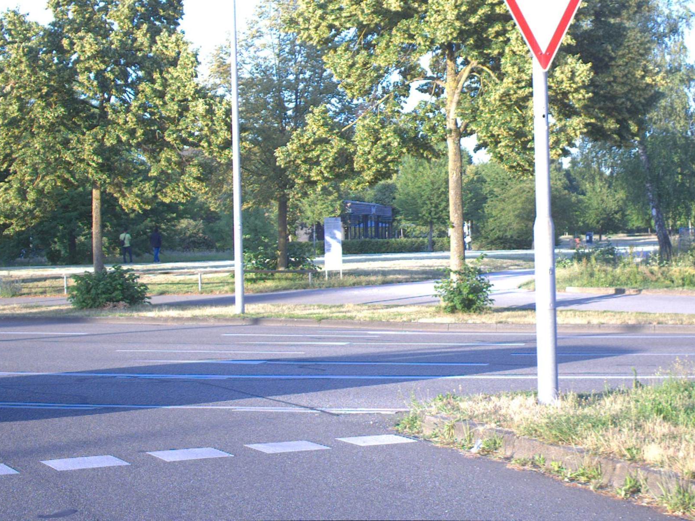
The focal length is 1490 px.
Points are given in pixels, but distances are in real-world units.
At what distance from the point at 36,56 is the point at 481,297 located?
37.2 feet

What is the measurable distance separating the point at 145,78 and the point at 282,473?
2658 cm

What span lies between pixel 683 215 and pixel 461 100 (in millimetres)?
29716

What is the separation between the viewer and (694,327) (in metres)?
26.3

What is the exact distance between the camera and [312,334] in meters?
27.1

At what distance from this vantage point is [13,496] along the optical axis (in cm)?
909

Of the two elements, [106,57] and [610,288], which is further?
[610,288]

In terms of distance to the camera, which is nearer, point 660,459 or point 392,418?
point 660,459

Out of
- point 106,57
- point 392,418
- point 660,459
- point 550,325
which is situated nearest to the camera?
point 660,459

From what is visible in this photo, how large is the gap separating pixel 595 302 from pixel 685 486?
84.3 feet

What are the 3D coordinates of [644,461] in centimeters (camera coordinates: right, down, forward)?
(180, 121, 901)

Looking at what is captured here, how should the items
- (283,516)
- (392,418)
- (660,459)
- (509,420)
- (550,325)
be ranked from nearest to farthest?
(283,516) → (660,459) → (509,420) → (392,418) → (550,325)

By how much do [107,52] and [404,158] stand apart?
741 centimetres

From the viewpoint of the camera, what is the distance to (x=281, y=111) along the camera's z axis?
42.8 m

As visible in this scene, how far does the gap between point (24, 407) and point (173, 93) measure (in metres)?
21.5

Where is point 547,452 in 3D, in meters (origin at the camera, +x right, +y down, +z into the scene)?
(1.33, 1.27, 9.90)

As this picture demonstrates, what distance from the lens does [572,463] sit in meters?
9.55

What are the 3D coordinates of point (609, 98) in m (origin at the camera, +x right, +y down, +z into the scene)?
(5.38, -3.30, 30.50)

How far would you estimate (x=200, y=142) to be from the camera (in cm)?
3553

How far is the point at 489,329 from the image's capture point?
92.1ft

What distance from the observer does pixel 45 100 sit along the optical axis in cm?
3426

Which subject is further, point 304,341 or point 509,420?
point 304,341

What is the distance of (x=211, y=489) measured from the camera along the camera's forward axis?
363 inches
